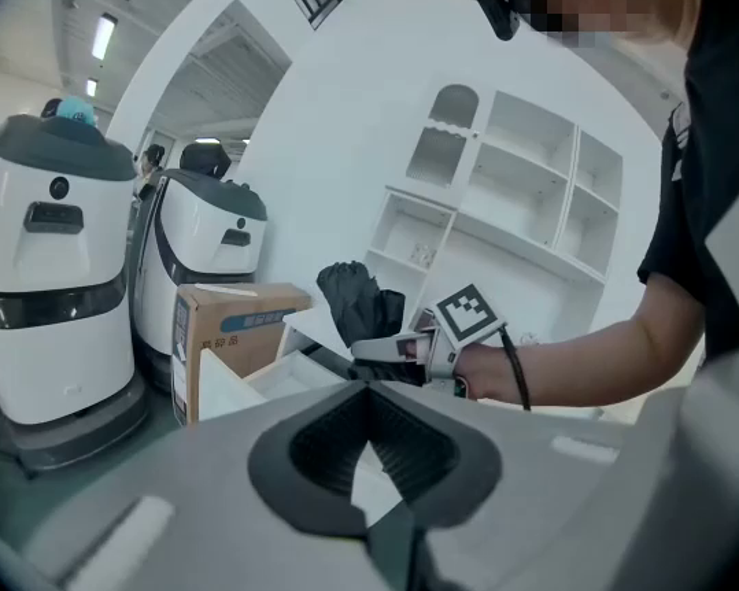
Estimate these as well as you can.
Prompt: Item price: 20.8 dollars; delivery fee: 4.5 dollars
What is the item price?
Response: 20.8 dollars

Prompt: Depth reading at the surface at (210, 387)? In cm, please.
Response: 29.4

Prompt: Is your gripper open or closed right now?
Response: My gripper is partly open, with a gap visible between its two black jaws.

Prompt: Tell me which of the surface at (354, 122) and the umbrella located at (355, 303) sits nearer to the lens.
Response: umbrella located at (355, 303)

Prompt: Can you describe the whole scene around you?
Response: The view is a wide-angle look at a white-walled indoor space, with two white-and-black robots on the left and a white shelving unit against the wall. In the middle, a person in a dark short-sleeved top reaches toward a dark, crumpled-looking item beside a brown cardboard box and an open white container. My black gripper jaws are in the foreground.

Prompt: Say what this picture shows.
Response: A person's arm with a marker-tagged device at the wrist reaches toward a dark, folded item near a cardboard box, with white shelves and two white-and-black robots in the background.

